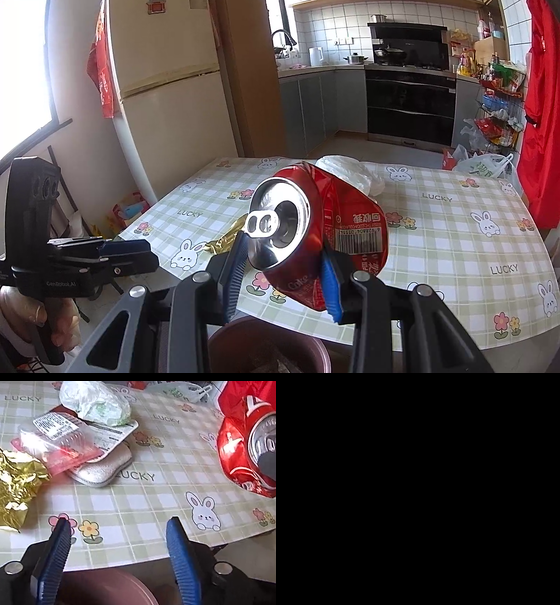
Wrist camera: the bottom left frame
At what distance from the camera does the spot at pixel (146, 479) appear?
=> 18.8 in
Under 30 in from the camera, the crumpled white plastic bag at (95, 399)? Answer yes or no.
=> yes
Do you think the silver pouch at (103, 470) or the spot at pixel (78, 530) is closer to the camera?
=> the spot at pixel (78, 530)
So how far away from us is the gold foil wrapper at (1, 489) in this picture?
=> 12.4 in
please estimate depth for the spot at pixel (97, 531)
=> 14.0 in
